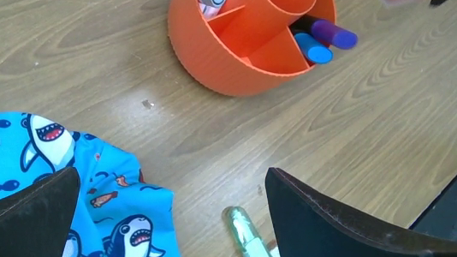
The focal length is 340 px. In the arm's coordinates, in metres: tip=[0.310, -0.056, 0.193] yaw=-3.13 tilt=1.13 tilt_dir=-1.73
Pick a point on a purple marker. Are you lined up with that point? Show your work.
Purple marker: at (324, 31)
Where the gripper would land if lowered vertically: (121, 192)
Gap right in the picture ≈ 0.158 m
Gap up in the picture ≈ 0.134 m
Picture right, in the arm's axes = (cos(yaw), sin(yaw)) = (cos(-3.13), sin(-3.13)) = (-1.000, -0.012)
Picture up, in the arm's axes = (-sin(yaw), cos(yaw)) = (0.012, -1.000)
Move = gap right × picture right + gap up × picture up = 0.158 × (-1.000, -0.012) + 0.134 × (0.012, -1.000) = (-0.156, -0.136) m
New position = tip + move = (0.310, -0.056) + (-0.156, -0.136) = (0.154, -0.192) m
Length of the move = √((-0.156)² + (-0.136)²) = 0.207 m
Lined up (within 0.02 m)? 0.207 ≥ 0.02, so no
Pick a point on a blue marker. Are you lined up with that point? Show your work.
Blue marker: at (313, 50)
Where the gripper would land if lowered vertically: (121, 192)
Gap right in the picture ≈ 0.147 m
Gap up in the picture ≈ 0.117 m
Picture right, in the arm's axes = (cos(yaw), sin(yaw)) = (cos(-3.13), sin(-3.13)) = (-1.000, -0.012)
Picture up, in the arm's axes = (-sin(yaw), cos(yaw)) = (0.012, -1.000)
Move = gap right × picture right + gap up × picture up = 0.147 × (-1.000, -0.012) + 0.117 × (0.012, -1.000) = (-0.146, -0.119) m
New position = tip + move = (0.310, -0.056) + (-0.146, -0.119) = (0.164, -0.175) m
Length of the move = √((-0.146)² + (-0.119)²) = 0.188 m
Lined up (within 0.02 m)? 0.188 ≥ 0.02, so no
